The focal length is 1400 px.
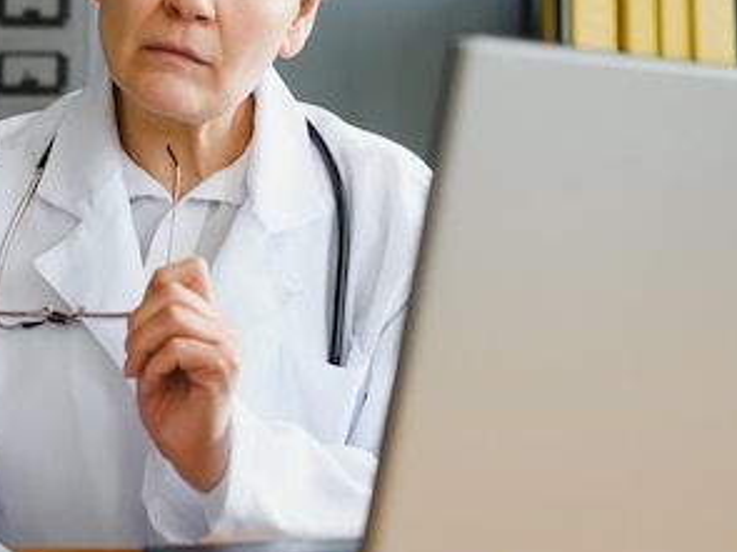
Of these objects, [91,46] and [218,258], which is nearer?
[218,258]

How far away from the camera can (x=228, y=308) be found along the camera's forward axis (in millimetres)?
1355

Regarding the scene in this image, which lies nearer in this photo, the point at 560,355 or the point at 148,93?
the point at 560,355

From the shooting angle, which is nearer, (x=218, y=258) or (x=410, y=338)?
(x=410, y=338)

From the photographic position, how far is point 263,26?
4.51 ft

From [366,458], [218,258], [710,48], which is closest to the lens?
[366,458]

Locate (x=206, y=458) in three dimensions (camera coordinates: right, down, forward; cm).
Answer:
(-12, 14, 107)

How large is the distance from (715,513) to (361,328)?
0.73 metres

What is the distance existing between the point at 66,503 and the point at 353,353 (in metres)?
0.32

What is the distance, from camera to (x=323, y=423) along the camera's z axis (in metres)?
1.37

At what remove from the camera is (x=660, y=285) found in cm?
66

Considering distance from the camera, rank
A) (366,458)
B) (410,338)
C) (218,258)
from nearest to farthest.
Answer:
1. (410,338)
2. (366,458)
3. (218,258)

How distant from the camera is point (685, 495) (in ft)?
2.29

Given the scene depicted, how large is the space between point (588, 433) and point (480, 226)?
0.12m

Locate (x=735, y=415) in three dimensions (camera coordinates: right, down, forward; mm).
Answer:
(178, 67, 702)

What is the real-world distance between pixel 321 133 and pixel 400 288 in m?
0.21

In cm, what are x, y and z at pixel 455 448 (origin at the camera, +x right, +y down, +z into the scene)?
(4, 7, 61)

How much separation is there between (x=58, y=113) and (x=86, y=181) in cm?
14

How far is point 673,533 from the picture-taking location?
707 mm

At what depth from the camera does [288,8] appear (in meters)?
1.41

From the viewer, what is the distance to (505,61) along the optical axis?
22.6 inches

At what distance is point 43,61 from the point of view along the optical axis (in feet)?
9.54

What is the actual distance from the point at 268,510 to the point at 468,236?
0.54 meters
